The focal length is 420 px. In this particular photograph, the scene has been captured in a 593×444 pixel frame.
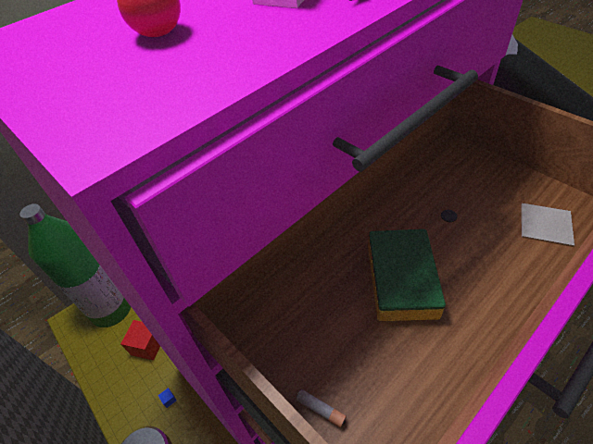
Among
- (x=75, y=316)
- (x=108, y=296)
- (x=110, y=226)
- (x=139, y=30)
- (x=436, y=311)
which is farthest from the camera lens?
(x=75, y=316)

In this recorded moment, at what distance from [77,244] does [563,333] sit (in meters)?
1.71

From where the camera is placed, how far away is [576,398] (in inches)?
11.84

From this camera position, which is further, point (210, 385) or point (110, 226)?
point (210, 385)

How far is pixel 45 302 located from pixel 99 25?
1.90 m

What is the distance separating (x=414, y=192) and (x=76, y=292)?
62.0 centimetres

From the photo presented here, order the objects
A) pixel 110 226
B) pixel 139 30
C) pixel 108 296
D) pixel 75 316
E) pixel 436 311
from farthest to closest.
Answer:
pixel 75 316 → pixel 108 296 → pixel 436 311 → pixel 139 30 → pixel 110 226

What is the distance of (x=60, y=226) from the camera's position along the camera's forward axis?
0.69m

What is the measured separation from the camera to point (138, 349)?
78.1 centimetres

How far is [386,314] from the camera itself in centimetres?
40.0

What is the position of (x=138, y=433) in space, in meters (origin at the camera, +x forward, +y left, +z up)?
(0.693, 0.261, -0.350)

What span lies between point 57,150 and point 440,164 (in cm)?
45.5

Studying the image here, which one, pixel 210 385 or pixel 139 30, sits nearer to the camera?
pixel 139 30

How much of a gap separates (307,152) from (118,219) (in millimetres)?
138

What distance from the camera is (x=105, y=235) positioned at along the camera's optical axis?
229 millimetres

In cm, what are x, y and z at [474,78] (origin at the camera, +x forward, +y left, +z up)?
(36.2, -15.4, 12.4)

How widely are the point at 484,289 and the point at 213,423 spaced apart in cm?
53.1

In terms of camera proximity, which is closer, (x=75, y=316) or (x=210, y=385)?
(x=210, y=385)

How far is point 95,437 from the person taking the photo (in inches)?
37.54

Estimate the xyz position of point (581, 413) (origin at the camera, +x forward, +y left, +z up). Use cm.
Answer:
(142.8, -96.9, -65.1)

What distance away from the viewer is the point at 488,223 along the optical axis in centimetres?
48.0

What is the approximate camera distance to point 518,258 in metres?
0.45

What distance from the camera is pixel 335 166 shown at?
1.121 ft
